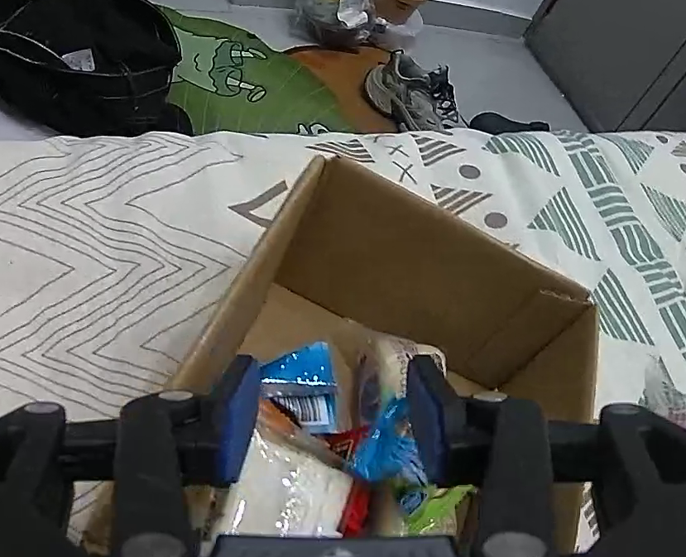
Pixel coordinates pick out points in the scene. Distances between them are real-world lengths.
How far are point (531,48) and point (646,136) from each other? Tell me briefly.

It comes to 124.9 centimetres.

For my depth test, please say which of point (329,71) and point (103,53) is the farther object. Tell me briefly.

Point (329,71) is deeper.

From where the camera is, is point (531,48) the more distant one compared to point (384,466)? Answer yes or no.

Yes

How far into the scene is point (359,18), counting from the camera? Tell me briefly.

I'd estimate 122.2 centimetres.

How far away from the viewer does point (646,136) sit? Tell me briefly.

That's 61.9 centimetres.

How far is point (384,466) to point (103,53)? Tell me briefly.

roughly 79.6 centimetres

